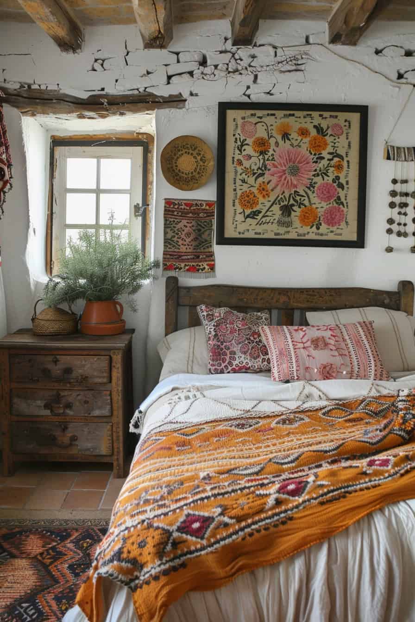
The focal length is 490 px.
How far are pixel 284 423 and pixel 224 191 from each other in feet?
5.42

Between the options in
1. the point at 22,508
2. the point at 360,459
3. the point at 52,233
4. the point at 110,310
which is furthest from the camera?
the point at 52,233

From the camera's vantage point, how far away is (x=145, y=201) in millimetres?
3316

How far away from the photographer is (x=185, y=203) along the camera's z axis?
9.79 ft

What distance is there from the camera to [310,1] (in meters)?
2.69

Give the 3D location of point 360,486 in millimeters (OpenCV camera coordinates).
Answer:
(387, 445, 1249)

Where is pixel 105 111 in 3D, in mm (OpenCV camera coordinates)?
(-610, -1199, 2957)

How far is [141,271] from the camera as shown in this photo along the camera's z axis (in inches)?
113

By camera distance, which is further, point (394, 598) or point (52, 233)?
point (52, 233)

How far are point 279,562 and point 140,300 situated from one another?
2.18 meters

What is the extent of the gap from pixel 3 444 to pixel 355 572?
2.09 metres

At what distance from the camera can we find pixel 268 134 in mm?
2939

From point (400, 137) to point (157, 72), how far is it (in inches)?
59.5

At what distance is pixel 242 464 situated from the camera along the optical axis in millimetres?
1393

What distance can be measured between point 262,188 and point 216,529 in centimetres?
223

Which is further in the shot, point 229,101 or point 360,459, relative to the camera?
point 229,101

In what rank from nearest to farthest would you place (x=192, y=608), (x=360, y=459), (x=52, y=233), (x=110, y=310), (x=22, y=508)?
(x=192, y=608) < (x=360, y=459) < (x=22, y=508) < (x=110, y=310) < (x=52, y=233)

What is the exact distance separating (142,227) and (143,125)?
2.15ft

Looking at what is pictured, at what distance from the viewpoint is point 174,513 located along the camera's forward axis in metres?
1.17

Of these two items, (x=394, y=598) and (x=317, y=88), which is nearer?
(x=394, y=598)

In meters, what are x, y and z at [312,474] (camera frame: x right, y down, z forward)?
(0.28, 0.43, 1.31)

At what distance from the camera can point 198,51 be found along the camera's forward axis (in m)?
2.92

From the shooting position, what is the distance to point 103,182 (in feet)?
11.0
